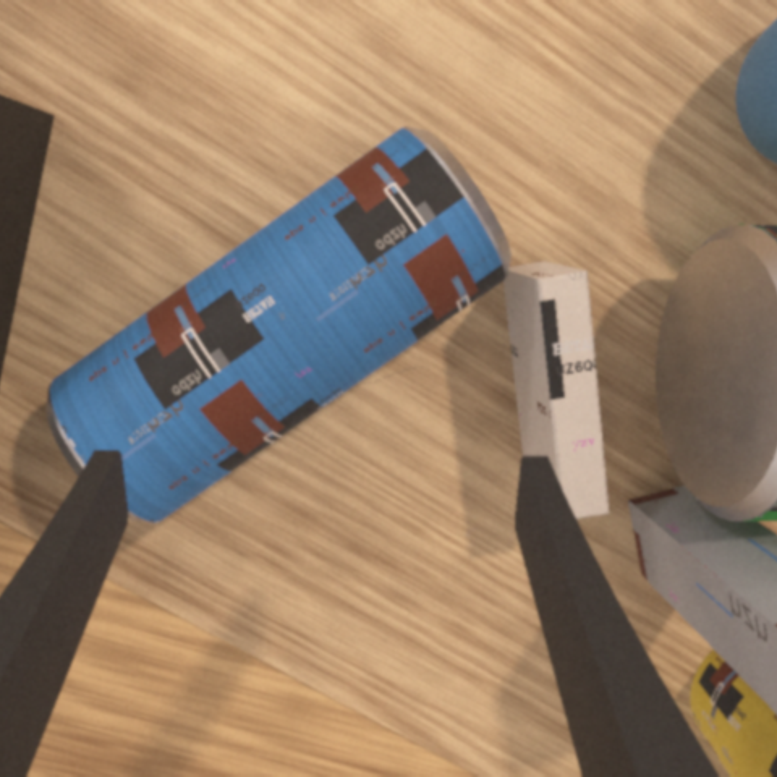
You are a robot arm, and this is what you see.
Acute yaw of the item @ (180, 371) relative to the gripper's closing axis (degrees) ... 35
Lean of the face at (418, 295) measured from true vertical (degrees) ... 64
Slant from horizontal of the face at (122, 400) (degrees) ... 26
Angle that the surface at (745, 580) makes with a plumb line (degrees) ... 0
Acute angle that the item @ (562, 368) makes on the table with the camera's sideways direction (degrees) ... 82
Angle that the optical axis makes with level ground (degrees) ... 76
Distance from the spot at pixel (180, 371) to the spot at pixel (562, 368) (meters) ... 0.11
